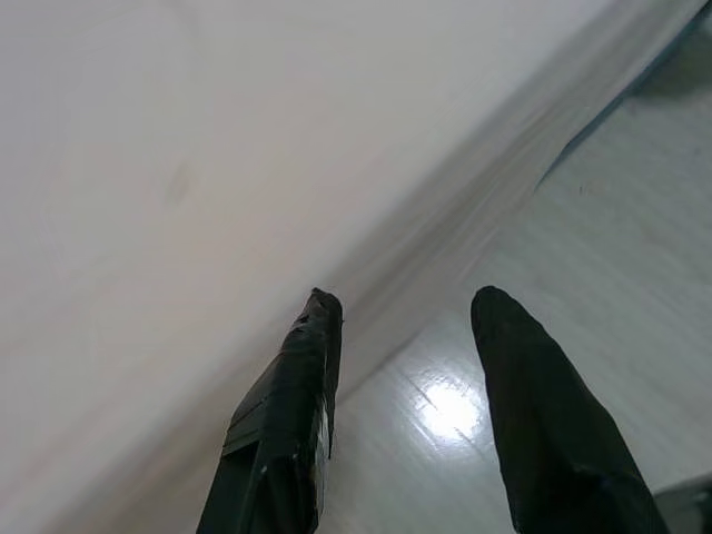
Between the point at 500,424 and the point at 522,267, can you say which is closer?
the point at 500,424

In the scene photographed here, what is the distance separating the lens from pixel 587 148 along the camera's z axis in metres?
0.87

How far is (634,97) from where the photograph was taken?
34.90 inches

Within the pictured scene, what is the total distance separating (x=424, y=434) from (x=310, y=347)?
69.8 centimetres

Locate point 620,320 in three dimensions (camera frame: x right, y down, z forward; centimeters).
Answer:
(44.8, 9.0, 77.7)

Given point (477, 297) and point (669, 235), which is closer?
point (477, 297)

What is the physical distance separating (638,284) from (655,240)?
0.300 ft

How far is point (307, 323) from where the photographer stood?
3.51 inches

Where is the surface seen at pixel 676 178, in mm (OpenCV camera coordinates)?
(589, -167, 838)

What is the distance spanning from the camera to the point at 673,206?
82.3 cm

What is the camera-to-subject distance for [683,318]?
0.77 meters

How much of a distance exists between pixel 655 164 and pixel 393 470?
0.73 meters

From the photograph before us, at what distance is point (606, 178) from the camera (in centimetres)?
84.9

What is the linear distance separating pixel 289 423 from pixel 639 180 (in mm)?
962

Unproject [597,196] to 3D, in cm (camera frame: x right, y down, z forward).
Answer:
(44.4, -13.4, 84.2)

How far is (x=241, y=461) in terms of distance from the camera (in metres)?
0.06

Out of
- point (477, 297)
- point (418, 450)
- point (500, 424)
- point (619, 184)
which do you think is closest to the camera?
point (500, 424)

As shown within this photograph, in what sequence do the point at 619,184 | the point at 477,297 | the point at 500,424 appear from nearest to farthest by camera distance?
1. the point at 500,424
2. the point at 477,297
3. the point at 619,184

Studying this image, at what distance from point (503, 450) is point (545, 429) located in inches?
0.71

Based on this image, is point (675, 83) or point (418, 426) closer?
point (418, 426)

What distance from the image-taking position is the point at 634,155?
0.86 metres

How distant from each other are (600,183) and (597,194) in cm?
2.3

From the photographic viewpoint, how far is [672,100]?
87.9 cm
